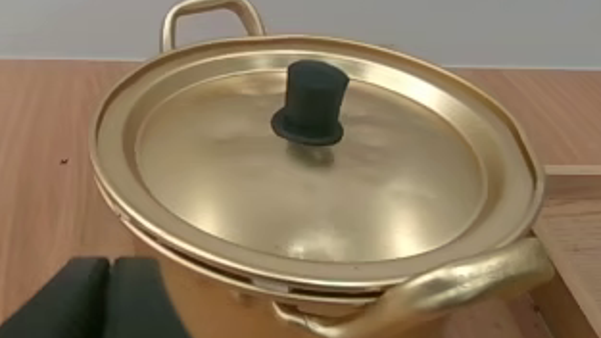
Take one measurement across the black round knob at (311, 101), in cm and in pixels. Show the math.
Actual size ≈ 3.0 cm
Endpoints: (304, 142), (318, 62)
Size in pixels = √((318 − 304)² + (142 − 62)²) = 81 px
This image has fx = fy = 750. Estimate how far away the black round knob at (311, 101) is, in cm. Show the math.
Distance = focal length × actual size ÷ size in pixels = 750 × 3.0 ÷ 81 = 27.8 cm
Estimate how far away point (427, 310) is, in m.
0.20
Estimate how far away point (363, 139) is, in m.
0.28
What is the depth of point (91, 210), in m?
0.36
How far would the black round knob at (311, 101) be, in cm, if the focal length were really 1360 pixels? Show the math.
Distance = focal length × actual size ÷ size in pixels = 1360 × 3.0 ÷ 81 = 50.4 cm
